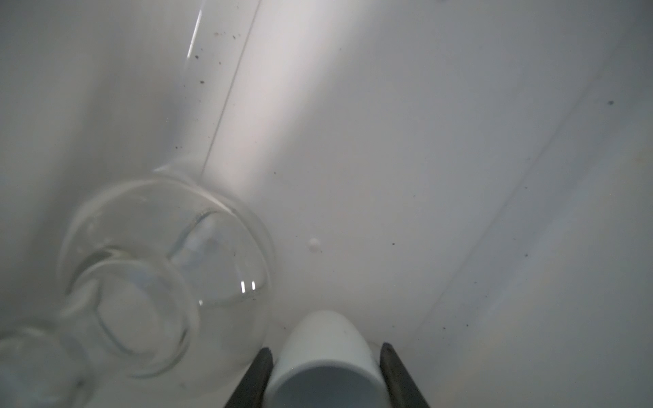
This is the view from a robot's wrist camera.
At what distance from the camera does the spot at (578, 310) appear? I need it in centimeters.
Roughly 11.1 cm.
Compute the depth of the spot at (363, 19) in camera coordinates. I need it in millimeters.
Roughly 94 mm.
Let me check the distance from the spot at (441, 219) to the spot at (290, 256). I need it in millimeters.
Roughly 77 mm.
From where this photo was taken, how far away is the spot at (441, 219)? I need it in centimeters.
Roughly 10.9 cm.
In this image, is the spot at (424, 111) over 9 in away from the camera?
No.
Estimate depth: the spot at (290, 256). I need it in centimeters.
Roughly 12.2 cm.
